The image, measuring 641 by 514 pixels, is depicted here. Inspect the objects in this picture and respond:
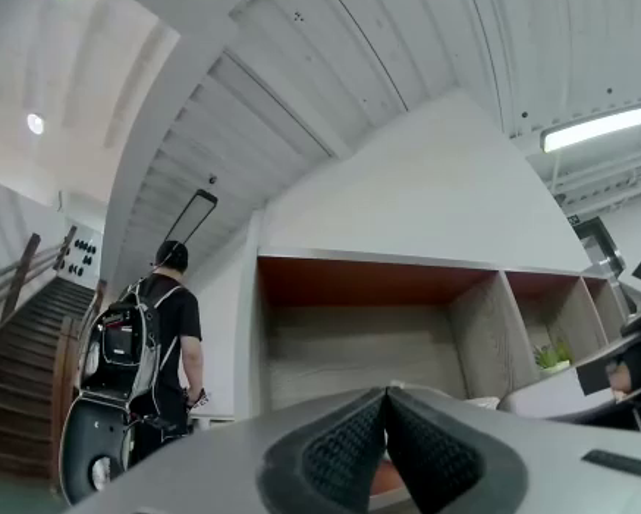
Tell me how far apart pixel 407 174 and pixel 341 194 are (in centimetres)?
47.6

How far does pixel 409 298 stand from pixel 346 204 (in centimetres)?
116.0

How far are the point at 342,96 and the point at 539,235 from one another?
149.4 centimetres

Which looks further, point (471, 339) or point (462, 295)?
point (462, 295)

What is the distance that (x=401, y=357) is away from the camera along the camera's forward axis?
289 mm

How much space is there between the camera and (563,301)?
0.976 ft

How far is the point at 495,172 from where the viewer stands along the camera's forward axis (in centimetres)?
79.3

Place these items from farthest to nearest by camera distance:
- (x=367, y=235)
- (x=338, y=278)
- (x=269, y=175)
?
(x=269, y=175) > (x=367, y=235) > (x=338, y=278)

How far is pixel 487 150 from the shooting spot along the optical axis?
86.0 centimetres

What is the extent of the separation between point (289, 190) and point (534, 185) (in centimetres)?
184.2

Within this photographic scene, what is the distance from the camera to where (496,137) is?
0.851 m

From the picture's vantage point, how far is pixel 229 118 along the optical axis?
1.557 meters

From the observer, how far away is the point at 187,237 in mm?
2097

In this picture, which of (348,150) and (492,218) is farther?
(348,150)

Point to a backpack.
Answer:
(151,326)

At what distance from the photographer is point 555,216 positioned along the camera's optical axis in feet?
1.782

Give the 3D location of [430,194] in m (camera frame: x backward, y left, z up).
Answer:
(-0.998, -0.533, 0.326)

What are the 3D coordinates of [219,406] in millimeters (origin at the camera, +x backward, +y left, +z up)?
(-1593, 895, -1179)
